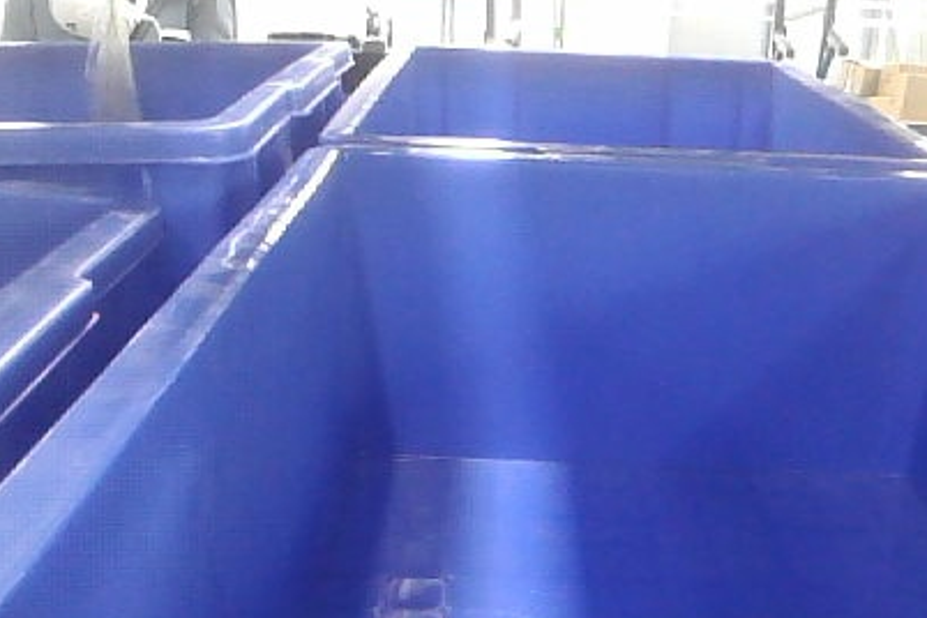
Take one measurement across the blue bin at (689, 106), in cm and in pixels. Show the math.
Real size ≈ 34.4 cm
Opposite edges: (355, 93), (883, 115)
Apparent size = sqrt((883 - 355)^2 + (115 - 93)^2) = 528 px
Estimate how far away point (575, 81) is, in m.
0.994
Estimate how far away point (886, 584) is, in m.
0.532
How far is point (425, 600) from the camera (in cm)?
49.8
